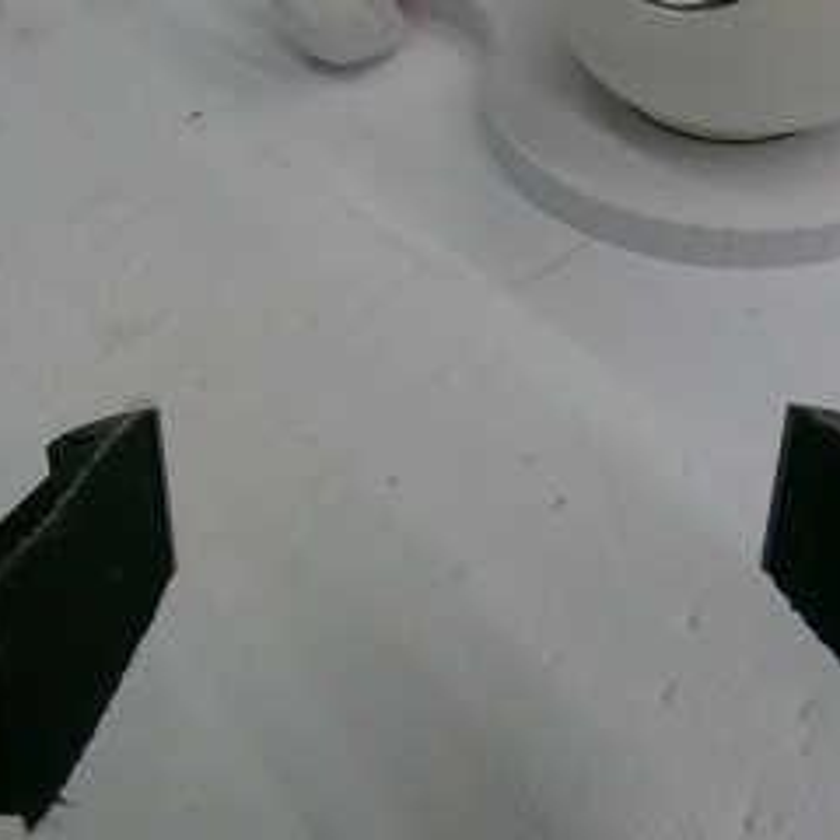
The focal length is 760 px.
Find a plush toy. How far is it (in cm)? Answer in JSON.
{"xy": [365, 40], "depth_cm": 29.9}
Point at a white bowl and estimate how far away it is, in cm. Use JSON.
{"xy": [747, 68], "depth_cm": 20.3}
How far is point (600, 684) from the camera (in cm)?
17.2
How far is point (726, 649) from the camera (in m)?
0.174
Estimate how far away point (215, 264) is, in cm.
25.9
